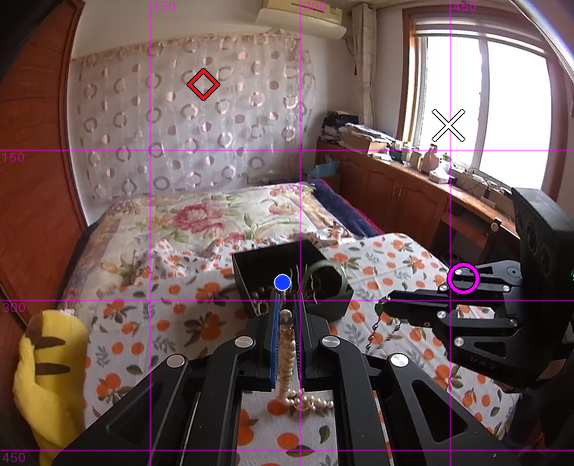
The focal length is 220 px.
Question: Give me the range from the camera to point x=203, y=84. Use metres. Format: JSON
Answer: {"value_m": 1.44}

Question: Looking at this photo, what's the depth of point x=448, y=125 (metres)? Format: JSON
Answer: {"value_m": 1.29}

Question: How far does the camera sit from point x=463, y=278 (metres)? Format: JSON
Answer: {"value_m": 0.15}

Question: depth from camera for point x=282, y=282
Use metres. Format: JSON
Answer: {"value_m": 0.35}

